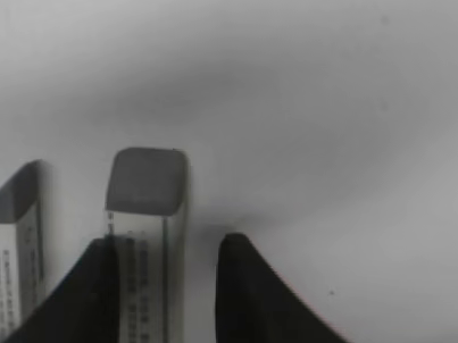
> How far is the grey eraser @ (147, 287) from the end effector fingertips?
0.2 in
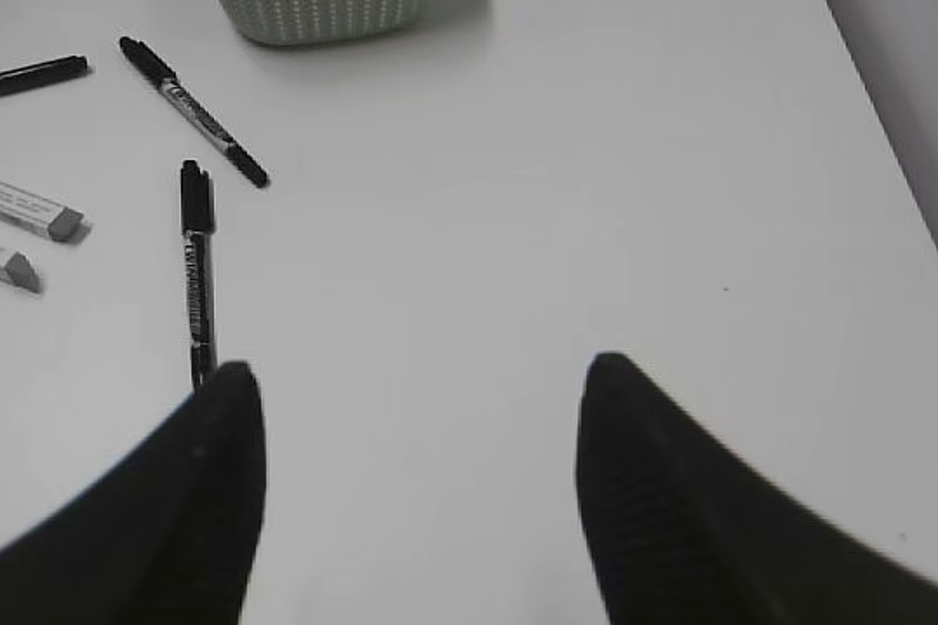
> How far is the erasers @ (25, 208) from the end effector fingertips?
14.3 in
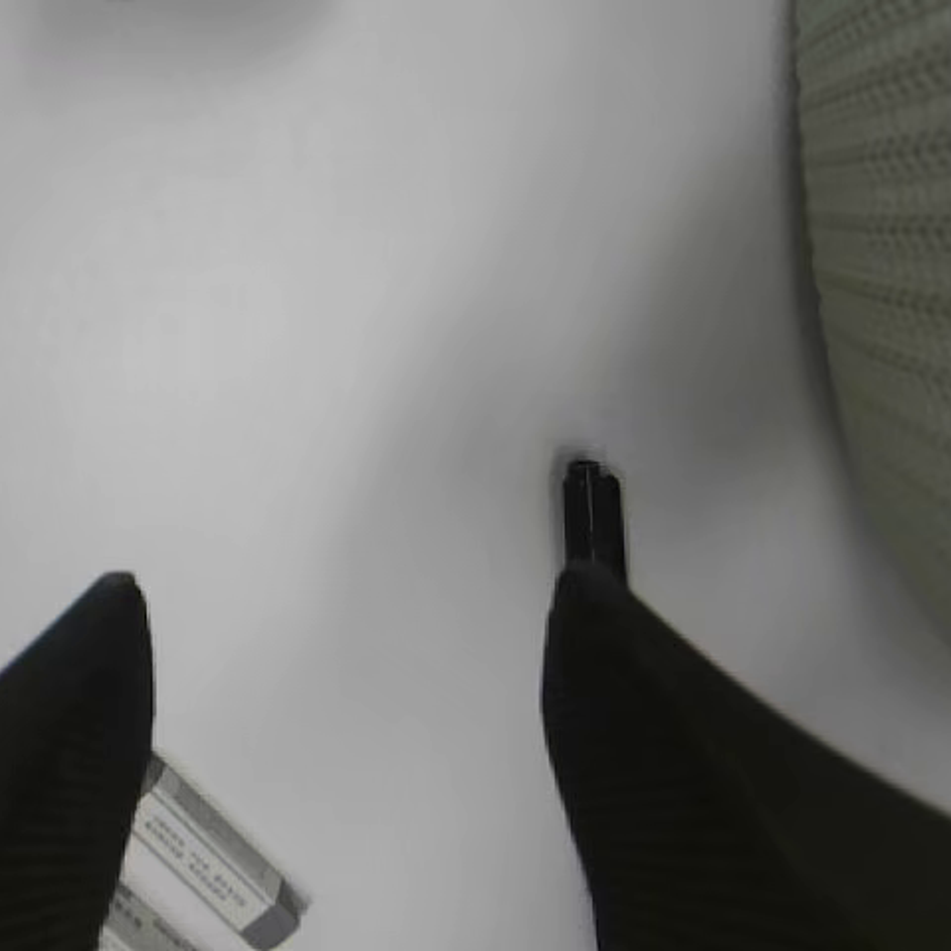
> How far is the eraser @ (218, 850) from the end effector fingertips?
6.2 in
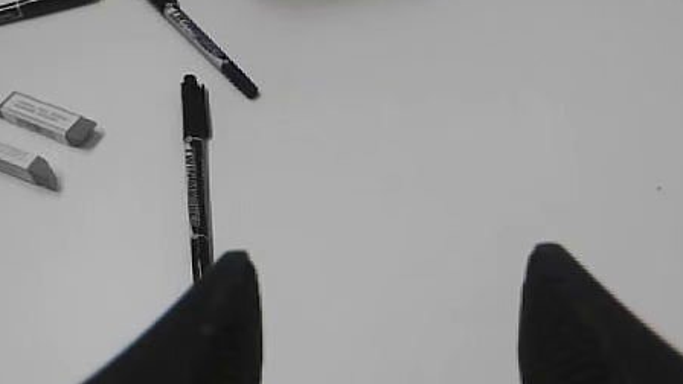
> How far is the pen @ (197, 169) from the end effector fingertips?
12.1 in
